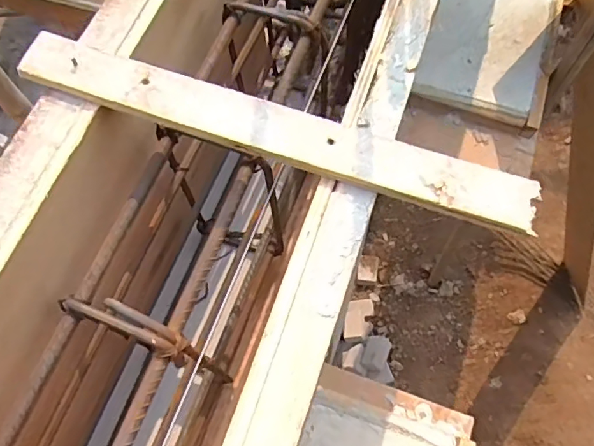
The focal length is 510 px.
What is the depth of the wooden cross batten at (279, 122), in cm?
37.5
